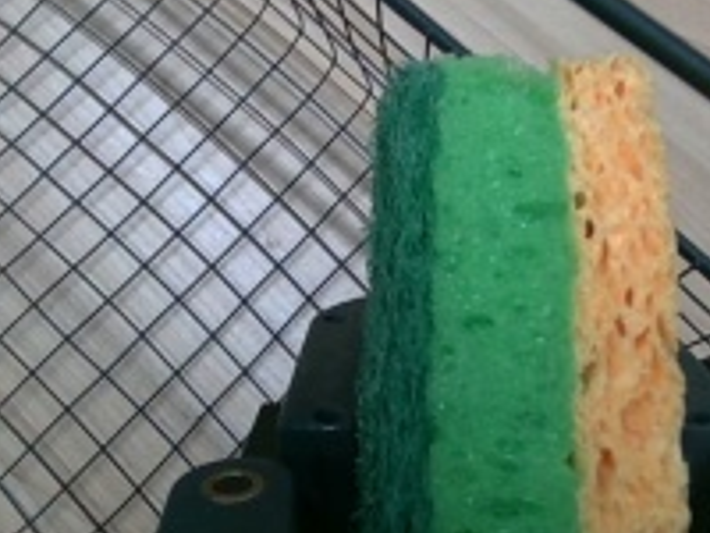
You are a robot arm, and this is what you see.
Length of the straight line joining the spot at (x=118, y=385) and the sponge at (x=527, y=403)? Answer: approx. 6.1in
does the sponge at (x=527, y=403) sit further than 1in away from the lens
Yes or no? Answer: yes
hey which is further back, the spot at (x=591, y=51) or the spot at (x=339, y=424) Answer: the spot at (x=591, y=51)
